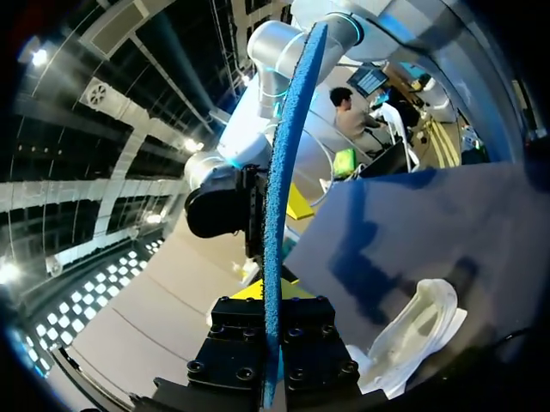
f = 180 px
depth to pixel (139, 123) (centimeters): 346.7
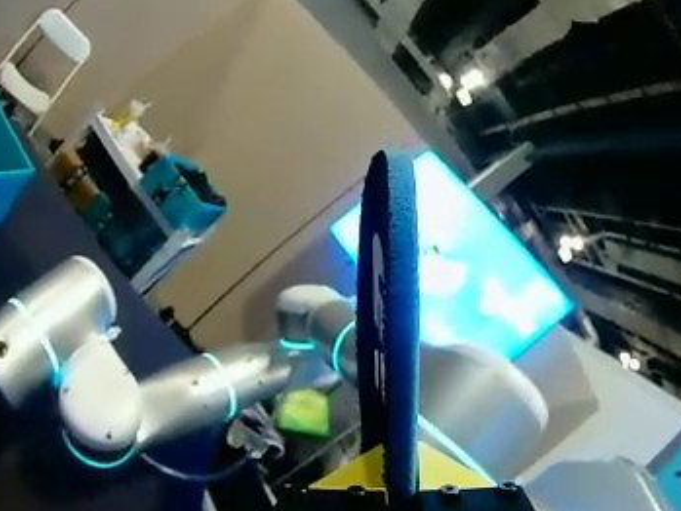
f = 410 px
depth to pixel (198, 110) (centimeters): 227.5
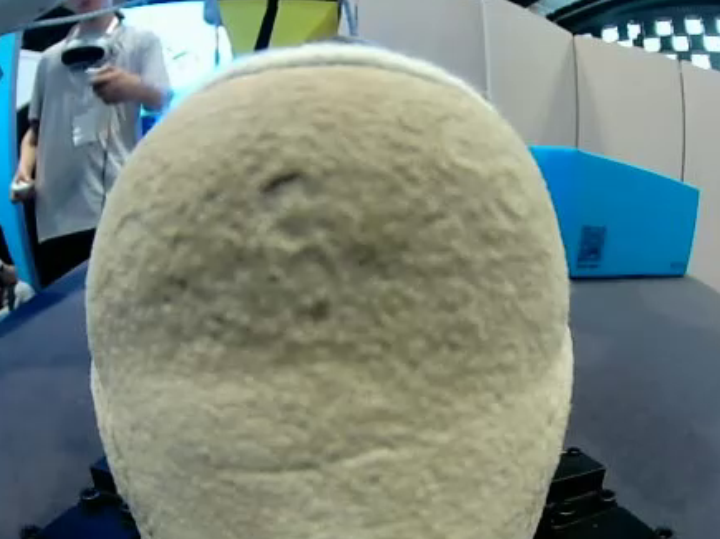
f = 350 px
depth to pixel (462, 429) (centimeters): 4.3
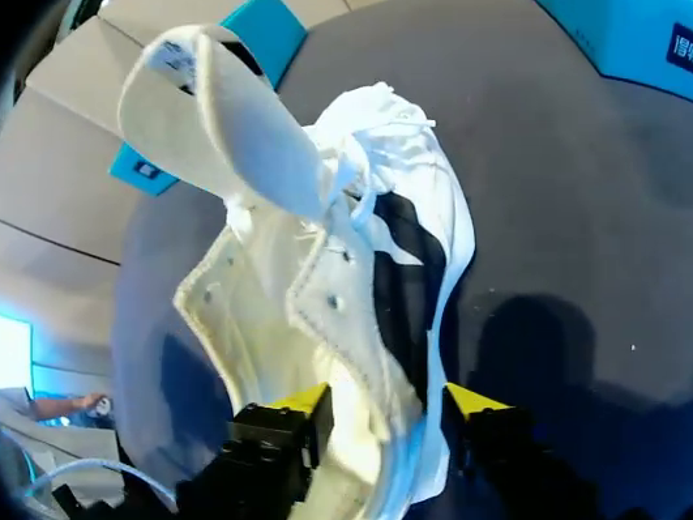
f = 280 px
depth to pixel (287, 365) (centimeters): 12.0
